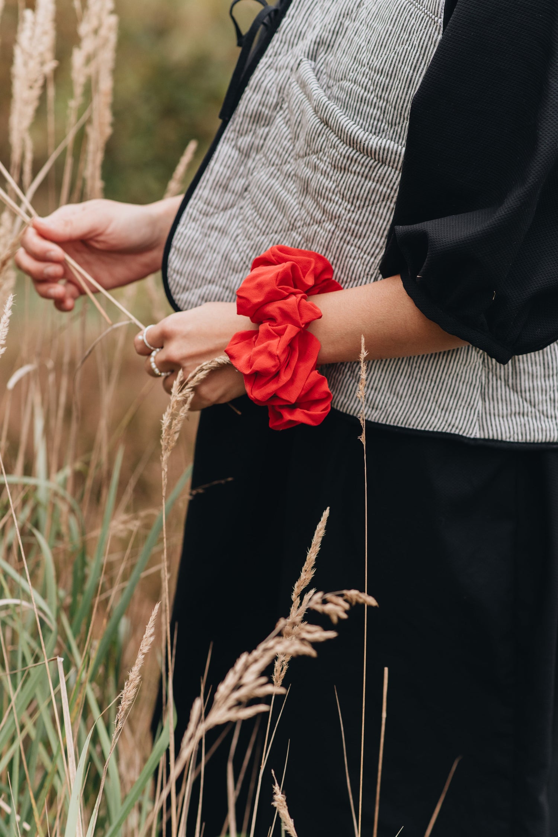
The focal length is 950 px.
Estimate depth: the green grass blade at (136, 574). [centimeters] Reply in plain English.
Depth: 94.4 centimetres.

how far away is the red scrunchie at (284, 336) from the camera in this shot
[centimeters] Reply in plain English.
Close to 73.4 centimetres.

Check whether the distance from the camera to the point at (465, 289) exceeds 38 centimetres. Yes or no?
yes

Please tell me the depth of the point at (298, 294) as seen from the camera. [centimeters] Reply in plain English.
Close to 75.0 centimetres.

